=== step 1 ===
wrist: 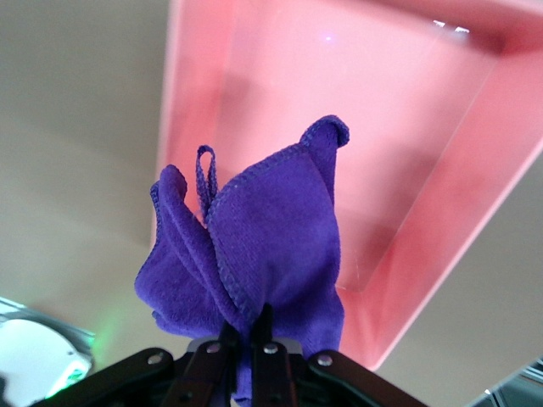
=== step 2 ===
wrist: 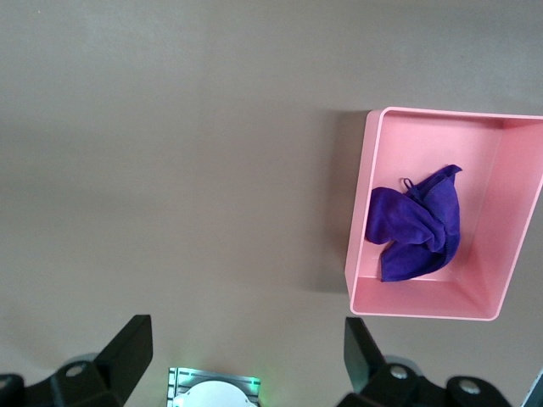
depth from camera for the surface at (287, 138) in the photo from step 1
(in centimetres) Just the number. 32.4
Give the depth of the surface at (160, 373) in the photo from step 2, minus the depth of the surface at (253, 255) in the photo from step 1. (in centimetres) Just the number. 54.9
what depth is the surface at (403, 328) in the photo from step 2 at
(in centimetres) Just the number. 65.7
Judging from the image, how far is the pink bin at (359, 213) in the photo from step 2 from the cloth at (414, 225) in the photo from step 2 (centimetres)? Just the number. 10.2
